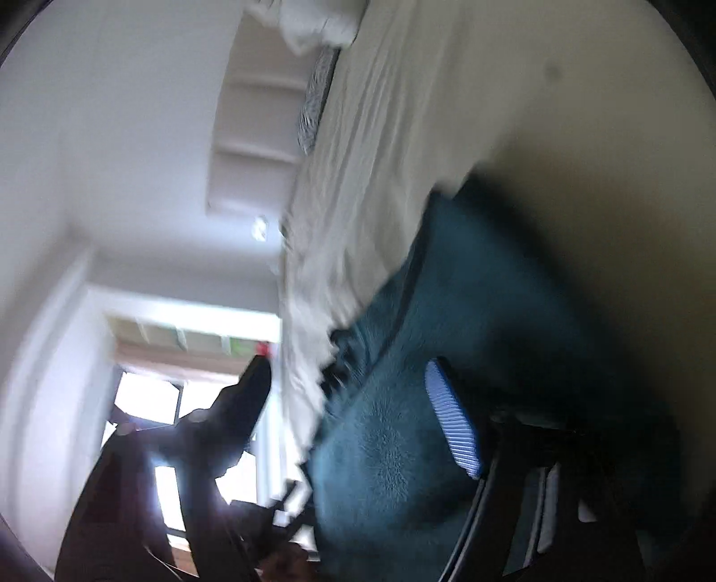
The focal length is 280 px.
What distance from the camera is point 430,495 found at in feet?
0.394

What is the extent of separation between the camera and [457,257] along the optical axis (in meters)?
0.141

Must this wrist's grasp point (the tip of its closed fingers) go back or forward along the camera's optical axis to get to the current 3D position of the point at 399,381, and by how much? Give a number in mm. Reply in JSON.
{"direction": "forward", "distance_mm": 50}

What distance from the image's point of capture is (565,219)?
0.085 meters

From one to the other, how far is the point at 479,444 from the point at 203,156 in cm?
204.7

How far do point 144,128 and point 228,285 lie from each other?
147.7 centimetres

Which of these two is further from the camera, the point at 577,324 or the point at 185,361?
the point at 185,361

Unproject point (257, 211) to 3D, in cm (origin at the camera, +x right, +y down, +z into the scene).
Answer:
(-64.7, -52.4, 176.5)

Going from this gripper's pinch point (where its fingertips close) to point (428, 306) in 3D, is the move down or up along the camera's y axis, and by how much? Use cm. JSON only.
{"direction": "up", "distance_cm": 2.6}

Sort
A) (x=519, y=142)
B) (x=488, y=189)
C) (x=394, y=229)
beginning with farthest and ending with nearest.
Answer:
1. (x=394, y=229)
2. (x=488, y=189)
3. (x=519, y=142)

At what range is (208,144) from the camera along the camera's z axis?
4.892ft

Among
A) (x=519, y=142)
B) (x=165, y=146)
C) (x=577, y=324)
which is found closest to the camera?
(x=577, y=324)

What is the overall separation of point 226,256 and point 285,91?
1.393 m

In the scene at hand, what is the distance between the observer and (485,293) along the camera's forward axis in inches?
4.77

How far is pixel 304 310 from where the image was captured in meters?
0.647

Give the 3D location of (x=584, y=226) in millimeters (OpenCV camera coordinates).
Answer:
(88, -24, 76)

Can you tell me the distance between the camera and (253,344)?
2.462 meters

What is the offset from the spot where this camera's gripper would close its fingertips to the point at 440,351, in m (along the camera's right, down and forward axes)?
(0.048, -0.002, 0.019)

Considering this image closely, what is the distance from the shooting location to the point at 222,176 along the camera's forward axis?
156.3 centimetres

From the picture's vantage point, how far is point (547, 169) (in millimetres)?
92

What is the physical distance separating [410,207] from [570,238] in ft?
0.486

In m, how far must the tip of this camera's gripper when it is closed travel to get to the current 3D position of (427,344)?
0.054

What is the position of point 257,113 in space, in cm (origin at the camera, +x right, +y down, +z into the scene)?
(-56.2, -102.7, 132.2)

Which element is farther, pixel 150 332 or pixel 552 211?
pixel 150 332

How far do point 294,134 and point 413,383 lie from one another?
5.395ft

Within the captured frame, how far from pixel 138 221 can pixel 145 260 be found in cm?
39.5

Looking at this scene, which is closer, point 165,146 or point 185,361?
point 165,146
